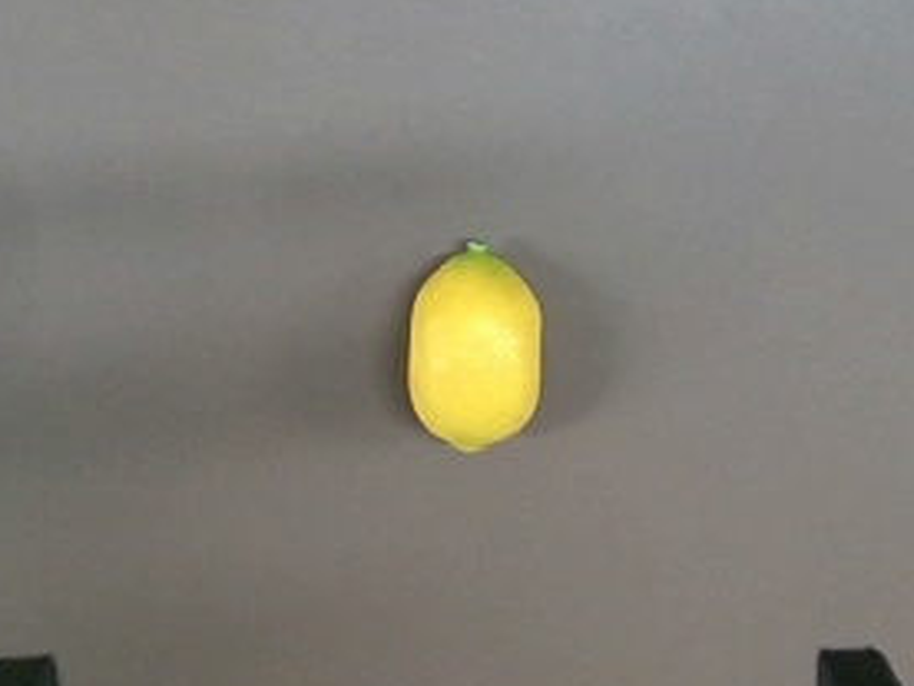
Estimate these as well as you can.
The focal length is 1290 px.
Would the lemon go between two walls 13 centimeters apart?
yes
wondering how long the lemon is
9.3 centimeters
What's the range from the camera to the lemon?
55.2 centimeters
